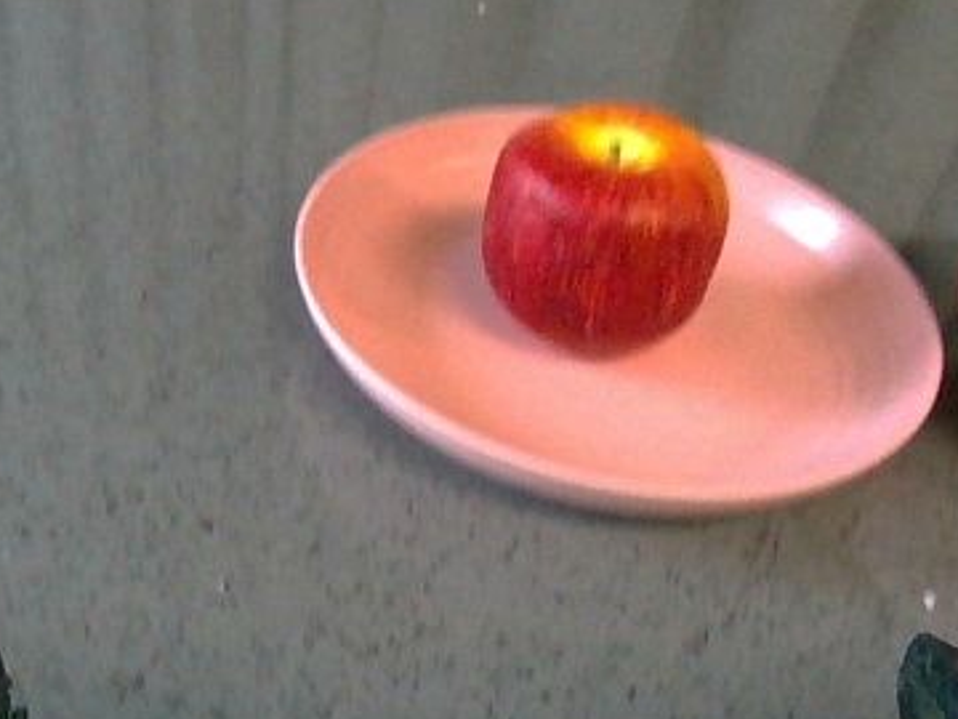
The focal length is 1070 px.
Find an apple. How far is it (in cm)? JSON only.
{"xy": [610, 201], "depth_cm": 27.8}
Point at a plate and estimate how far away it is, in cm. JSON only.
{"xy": [799, 379], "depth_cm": 32.0}
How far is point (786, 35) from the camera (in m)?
0.55
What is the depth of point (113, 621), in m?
0.25
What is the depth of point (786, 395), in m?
0.32
